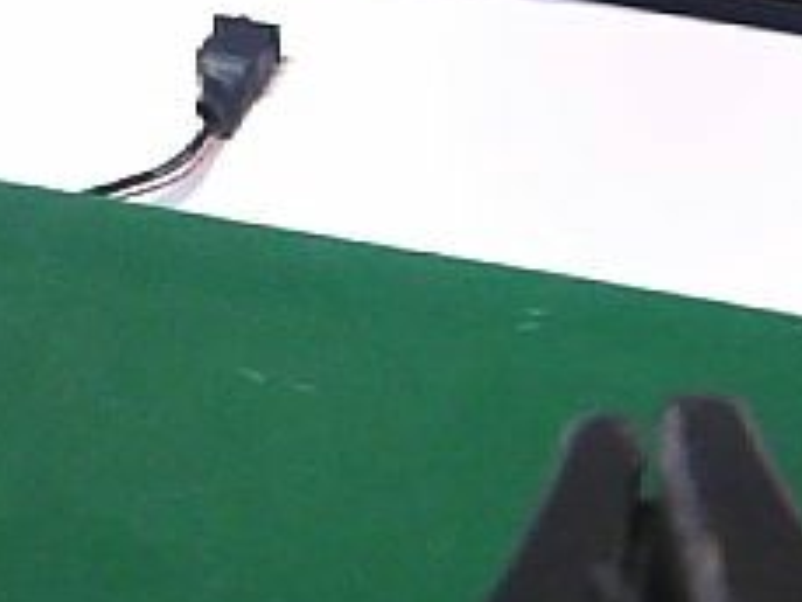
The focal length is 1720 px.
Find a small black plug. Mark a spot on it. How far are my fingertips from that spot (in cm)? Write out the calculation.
Where the fingertips would meet: pixel (684, 548), depth ≈ 11.7 cm
Small black plug: pixel (236, 61), depth ≈ 51.3 cm
Forward = object depth - fingertip depth = 51.3 - 11.7 = 39.6 cm
Right of the fingertips ≈ -12.3 cm
Down from the fingertips ≈ -3.6 cm
Total distance = √(forward² + right² + down²) = √(39.6² + (-12.3)² + (-3.6)²) = 41.6 cm
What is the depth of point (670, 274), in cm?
47.8
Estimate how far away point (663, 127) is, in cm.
51.9
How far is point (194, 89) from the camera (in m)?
0.52
